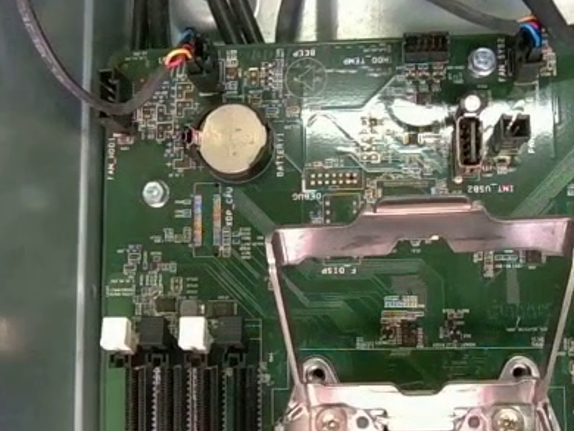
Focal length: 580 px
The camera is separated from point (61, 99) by 167 millimeters.
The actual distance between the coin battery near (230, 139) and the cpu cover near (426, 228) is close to 60 millimeters.
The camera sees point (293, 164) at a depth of 170 millimeters.
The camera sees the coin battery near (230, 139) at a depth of 169 millimeters.
